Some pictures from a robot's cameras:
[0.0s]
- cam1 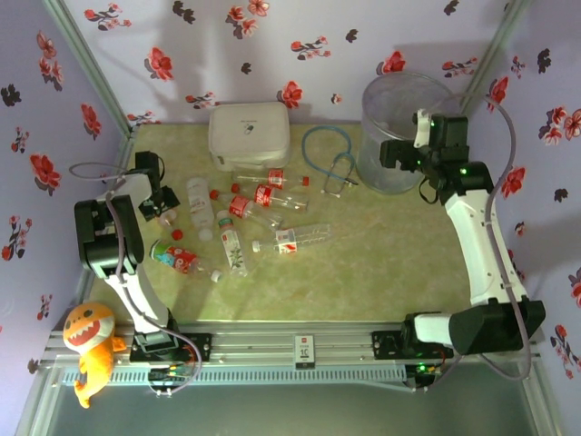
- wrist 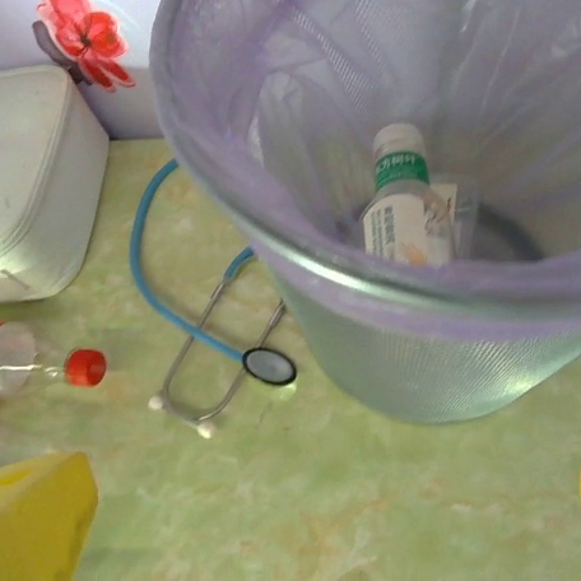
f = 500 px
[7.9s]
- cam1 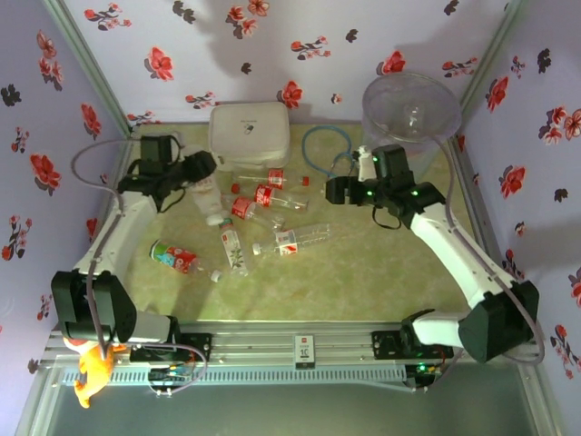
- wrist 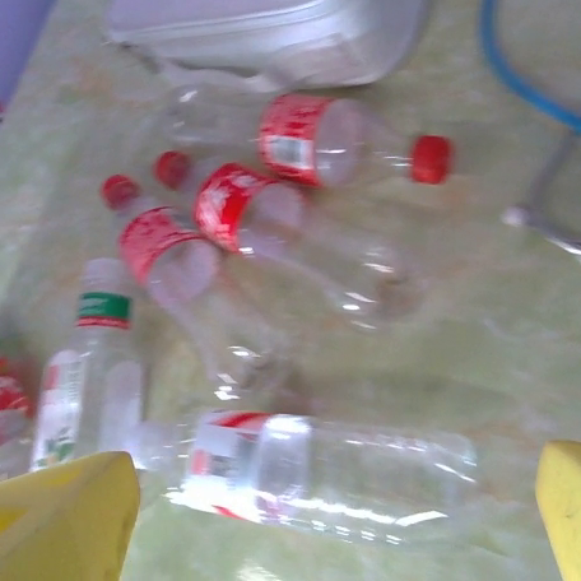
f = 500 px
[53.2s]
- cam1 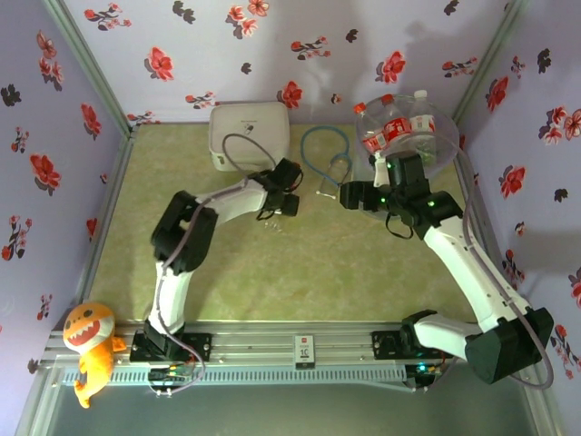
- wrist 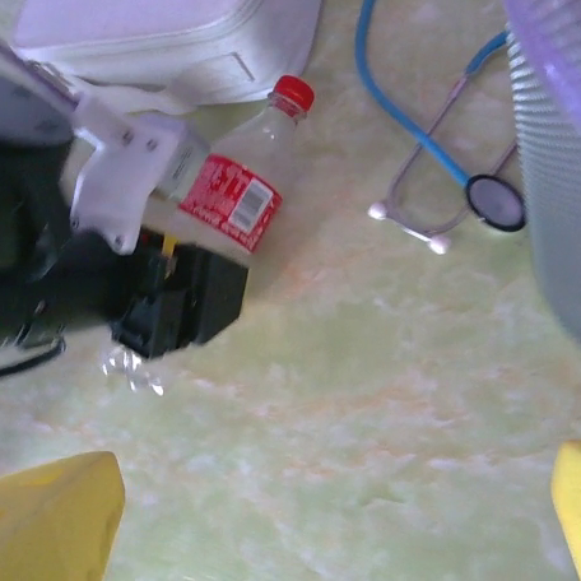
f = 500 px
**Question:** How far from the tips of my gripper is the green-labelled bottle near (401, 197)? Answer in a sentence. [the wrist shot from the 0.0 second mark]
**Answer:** The distance from the fingertips to the green-labelled bottle near (401, 197) is 26.7 cm.

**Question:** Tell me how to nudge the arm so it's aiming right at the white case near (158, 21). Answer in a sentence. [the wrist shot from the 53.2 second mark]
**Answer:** Along its own axes, the gripper should go toward the white case near (158, 21) by 12.9 cm to the left and 9.1 cm up.

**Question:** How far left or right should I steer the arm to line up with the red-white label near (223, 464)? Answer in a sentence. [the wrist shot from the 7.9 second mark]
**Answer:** To line the gripper up with the red-white label near (223, 464), it needs to move 6.1 cm to the left.

